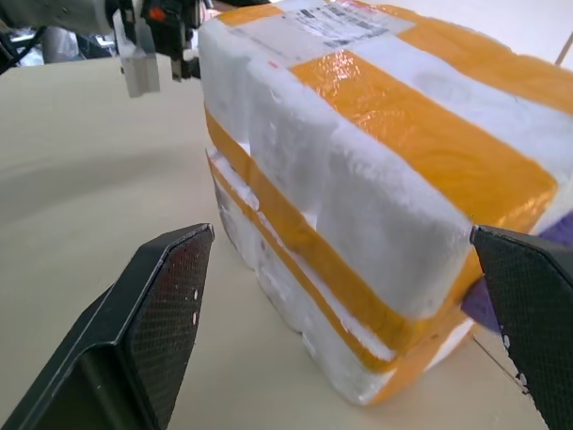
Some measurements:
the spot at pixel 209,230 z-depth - 10.2cm
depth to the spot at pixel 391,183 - 13.3cm
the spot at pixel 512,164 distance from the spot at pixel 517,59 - 10.1cm
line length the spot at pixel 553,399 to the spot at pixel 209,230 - 8.4cm
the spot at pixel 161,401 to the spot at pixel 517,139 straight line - 15.4cm
